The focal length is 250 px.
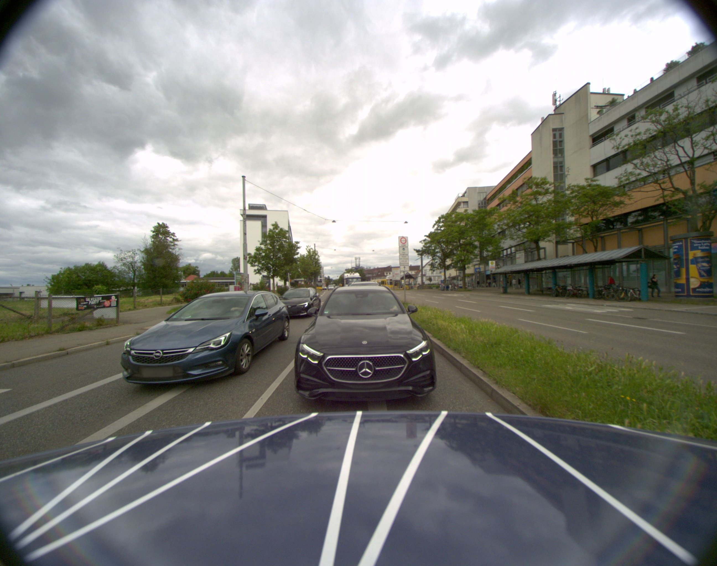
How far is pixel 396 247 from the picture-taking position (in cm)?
1414

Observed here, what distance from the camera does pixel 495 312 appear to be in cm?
1390

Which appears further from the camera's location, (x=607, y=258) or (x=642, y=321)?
(x=607, y=258)

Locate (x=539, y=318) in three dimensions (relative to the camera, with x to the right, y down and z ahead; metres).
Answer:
(8.45, 1.53, 11.83)

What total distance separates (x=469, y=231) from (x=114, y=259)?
5888 cm

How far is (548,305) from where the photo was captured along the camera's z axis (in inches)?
707

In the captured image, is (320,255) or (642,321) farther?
(320,255)

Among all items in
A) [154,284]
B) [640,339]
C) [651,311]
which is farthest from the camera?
[154,284]

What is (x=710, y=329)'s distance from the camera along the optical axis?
30.2 feet

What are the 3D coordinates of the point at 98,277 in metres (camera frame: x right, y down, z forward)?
(-39.49, -1.27, 38.09)

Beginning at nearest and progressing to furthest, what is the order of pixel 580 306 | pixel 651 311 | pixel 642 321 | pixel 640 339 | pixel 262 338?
pixel 262 338, pixel 640 339, pixel 642 321, pixel 651 311, pixel 580 306

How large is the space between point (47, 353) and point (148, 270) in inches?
2021

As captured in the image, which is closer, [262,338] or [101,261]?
[262,338]

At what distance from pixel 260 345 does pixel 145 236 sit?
56569mm

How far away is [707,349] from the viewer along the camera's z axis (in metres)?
6.30

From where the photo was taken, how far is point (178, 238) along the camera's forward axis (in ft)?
183

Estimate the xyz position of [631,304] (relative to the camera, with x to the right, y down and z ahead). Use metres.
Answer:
(17.60, 1.19, 16.34)

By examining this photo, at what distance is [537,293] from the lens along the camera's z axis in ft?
89.3

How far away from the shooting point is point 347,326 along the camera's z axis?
13.7 ft

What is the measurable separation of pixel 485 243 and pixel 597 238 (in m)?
13.3

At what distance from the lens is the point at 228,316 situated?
5.13 metres

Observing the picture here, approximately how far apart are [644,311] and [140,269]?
6324cm

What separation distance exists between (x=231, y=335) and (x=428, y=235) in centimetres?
4344
